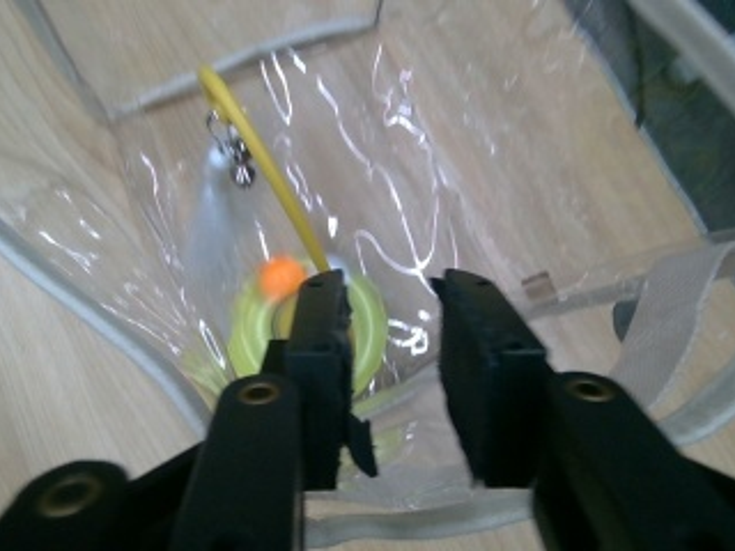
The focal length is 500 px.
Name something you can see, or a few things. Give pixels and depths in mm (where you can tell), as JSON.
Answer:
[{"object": "orange ball", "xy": [281, 276], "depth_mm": 278}, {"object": "grey webbing strap", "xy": [671, 311], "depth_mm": 172}, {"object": "small metal clip", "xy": [237, 157]}, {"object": "toy", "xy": [366, 329], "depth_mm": 280}]

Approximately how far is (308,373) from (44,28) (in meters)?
0.35

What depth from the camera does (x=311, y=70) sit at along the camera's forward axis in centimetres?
34.4

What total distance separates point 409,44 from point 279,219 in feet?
0.53

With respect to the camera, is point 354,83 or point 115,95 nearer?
point 115,95

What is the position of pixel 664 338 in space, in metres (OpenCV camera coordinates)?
(0.100, 0.021, 0.170)

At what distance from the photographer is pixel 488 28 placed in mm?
376

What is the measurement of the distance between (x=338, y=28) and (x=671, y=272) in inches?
10.81

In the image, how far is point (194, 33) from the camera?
333mm

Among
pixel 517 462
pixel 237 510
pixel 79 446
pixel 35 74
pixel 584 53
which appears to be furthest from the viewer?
pixel 584 53

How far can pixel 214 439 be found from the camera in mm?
61

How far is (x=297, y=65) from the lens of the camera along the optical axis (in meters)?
0.34

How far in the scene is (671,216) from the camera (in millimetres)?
380

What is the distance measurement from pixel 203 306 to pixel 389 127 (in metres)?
0.17

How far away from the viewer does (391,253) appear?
33.1 cm

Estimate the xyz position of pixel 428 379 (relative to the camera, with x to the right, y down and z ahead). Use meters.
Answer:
(0.039, 0.067, 0.321)

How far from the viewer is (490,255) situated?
0.34 m

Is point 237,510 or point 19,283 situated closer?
point 237,510
